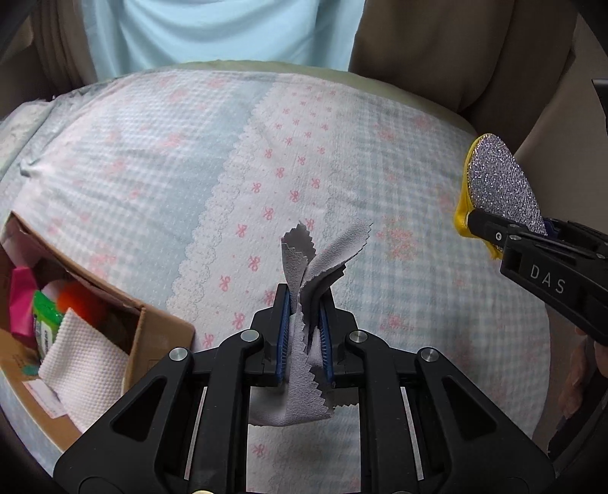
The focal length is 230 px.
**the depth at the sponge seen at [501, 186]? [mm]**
~120 mm

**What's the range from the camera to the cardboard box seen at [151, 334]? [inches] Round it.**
~5 in

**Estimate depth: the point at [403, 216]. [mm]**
~284 mm

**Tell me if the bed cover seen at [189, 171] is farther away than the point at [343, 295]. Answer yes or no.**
yes

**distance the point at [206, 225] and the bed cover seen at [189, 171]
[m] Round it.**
~0.10 m

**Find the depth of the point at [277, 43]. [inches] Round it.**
~25 in

